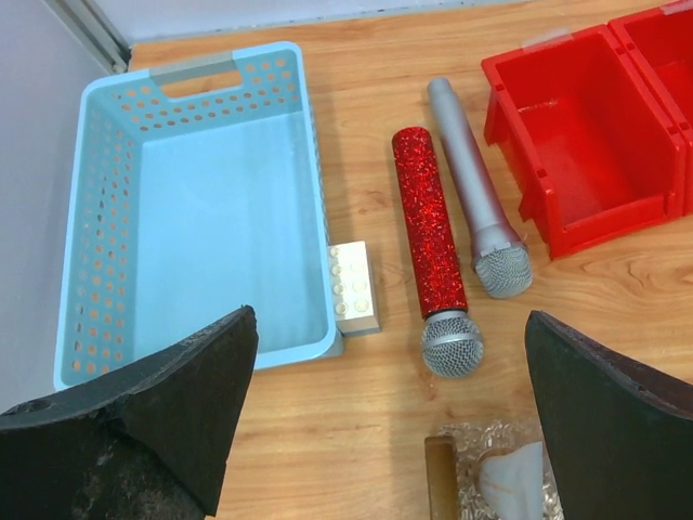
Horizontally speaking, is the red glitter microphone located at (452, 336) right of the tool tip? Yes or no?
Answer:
yes
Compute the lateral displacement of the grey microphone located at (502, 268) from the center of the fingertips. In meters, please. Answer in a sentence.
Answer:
The lateral offset of the grey microphone located at (502, 268) from the gripper fingertips is 0.088 m right.
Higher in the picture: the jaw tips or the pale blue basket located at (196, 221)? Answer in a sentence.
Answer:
In the picture, the pale blue basket located at (196, 221) appears higher than the jaw tips.
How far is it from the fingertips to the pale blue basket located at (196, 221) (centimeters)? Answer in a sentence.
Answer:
Measured at the fingertips, my distance to the pale blue basket located at (196, 221) is 37.8 cm.
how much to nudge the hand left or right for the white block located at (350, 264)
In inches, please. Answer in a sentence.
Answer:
Compared with the fingertips, the white block located at (350, 264) sits off to the side by 1.4 in left.
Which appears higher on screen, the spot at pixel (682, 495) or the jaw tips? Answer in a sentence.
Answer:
The jaw tips are higher in the photo.
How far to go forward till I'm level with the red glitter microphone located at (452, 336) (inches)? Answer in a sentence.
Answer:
The remaining forward travel before the fingers are even with the red glitter microphone located at (452, 336) is 4.0 in.
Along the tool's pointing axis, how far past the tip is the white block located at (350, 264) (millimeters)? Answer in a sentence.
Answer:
Along the gripper's pointing direction, the white block located at (350, 264) lies ahead of the fingertips by 155 mm.
